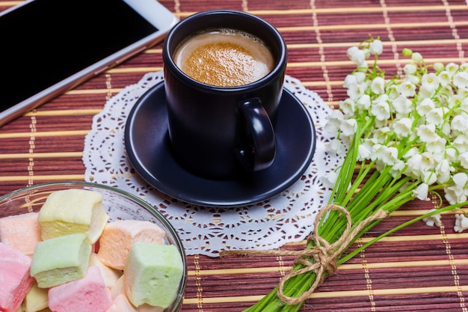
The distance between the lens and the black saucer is 53.9 centimeters.
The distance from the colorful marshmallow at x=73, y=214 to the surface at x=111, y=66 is 17.0 centimeters.
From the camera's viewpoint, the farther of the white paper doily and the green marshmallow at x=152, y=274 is the white paper doily.
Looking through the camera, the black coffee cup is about 51.0 centimeters away.
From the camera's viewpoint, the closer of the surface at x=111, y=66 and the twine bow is the twine bow.
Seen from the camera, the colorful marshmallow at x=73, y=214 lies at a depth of 47.4 centimeters.
